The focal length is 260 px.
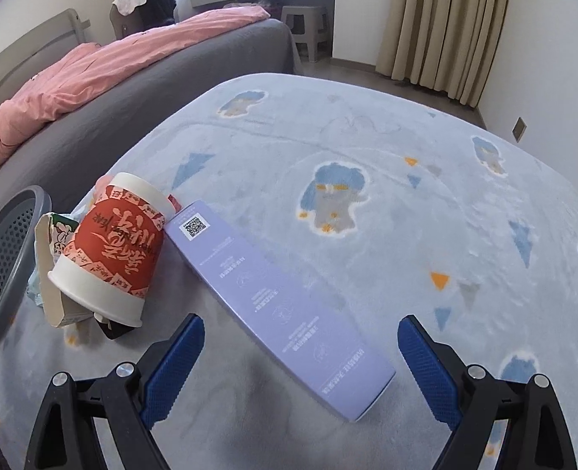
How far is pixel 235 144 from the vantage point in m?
0.265

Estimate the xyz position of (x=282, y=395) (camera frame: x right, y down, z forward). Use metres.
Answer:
(-0.005, 0.091, 0.129)

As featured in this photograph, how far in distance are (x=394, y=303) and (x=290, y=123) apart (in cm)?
22.7

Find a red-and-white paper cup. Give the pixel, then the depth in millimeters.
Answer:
[110,255], 118 millimeters

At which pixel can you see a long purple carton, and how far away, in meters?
(278, 304), 0.118 meters

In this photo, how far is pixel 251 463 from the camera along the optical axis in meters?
0.104

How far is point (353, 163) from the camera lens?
0.787 ft

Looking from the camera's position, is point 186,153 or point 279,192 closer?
point 279,192

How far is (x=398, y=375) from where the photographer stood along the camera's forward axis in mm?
130

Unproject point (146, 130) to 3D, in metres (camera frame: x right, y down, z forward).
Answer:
(-0.327, -0.239, 0.497)

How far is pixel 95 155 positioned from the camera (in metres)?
0.402

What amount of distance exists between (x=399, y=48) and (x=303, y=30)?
76.9cm

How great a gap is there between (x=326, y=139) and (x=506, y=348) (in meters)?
0.259

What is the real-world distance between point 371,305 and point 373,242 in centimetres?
5.0

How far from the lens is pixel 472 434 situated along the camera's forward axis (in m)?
0.037

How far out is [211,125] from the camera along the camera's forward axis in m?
0.295

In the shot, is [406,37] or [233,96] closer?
[233,96]

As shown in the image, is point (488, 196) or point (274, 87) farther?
point (274, 87)

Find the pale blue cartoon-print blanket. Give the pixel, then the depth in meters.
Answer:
(386, 140), 0.263 meters

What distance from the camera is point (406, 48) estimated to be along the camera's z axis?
3.823ft
